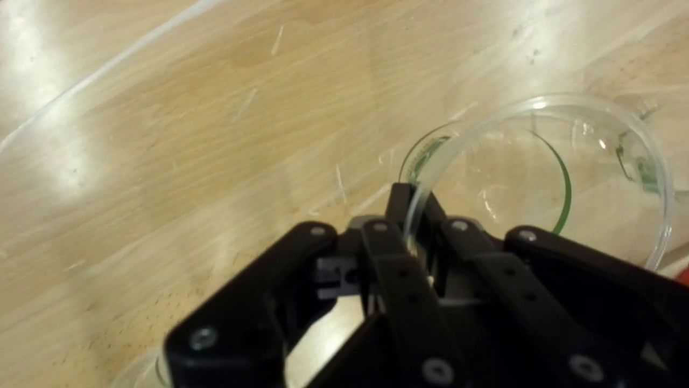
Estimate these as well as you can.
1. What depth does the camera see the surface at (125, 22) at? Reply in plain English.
Roughly 233 mm.
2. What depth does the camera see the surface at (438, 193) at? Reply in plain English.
Roughly 283 mm.
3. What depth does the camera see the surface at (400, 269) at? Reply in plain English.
Roughly 97 mm.
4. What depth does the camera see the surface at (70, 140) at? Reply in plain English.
Roughly 244 mm.
